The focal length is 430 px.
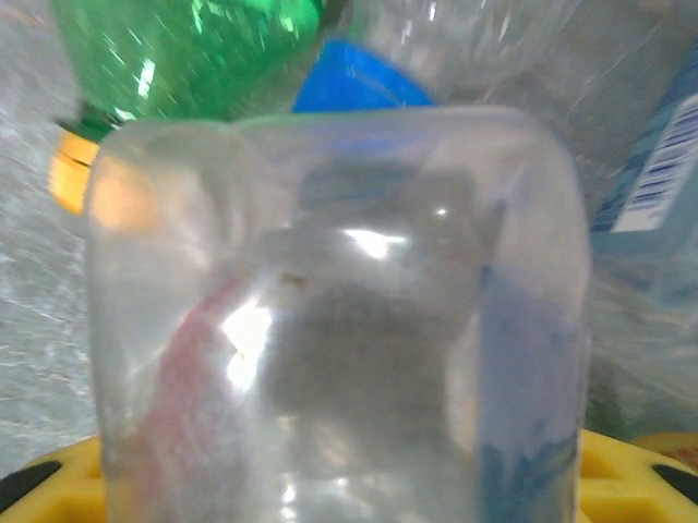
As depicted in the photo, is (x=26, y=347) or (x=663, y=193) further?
(x=26, y=347)

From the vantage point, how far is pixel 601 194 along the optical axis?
11.8cm

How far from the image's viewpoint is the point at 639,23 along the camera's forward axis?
0.376 feet

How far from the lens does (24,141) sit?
0.402 feet

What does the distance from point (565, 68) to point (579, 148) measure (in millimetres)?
22

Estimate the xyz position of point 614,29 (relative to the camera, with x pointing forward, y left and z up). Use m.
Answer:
(0.115, -0.071, 0.062)

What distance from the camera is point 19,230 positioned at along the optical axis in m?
0.124

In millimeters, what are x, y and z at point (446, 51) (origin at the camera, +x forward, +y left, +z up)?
(117, -26, 57)

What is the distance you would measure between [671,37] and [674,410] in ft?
0.340

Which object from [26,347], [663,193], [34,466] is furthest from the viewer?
[26,347]

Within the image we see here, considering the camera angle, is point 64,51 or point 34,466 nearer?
point 34,466

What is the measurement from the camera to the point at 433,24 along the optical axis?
11.6 cm

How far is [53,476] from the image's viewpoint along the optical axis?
6.0 centimetres

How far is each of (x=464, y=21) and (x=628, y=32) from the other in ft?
0.147

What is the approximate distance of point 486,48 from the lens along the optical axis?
0.116 m

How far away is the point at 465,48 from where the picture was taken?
11.6 centimetres
